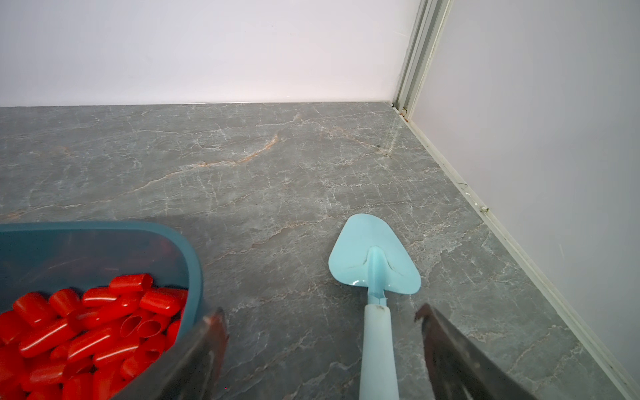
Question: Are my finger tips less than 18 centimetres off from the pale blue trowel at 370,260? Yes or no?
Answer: yes

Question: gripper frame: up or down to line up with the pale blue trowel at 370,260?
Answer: down

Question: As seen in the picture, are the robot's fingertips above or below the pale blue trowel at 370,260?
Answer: below

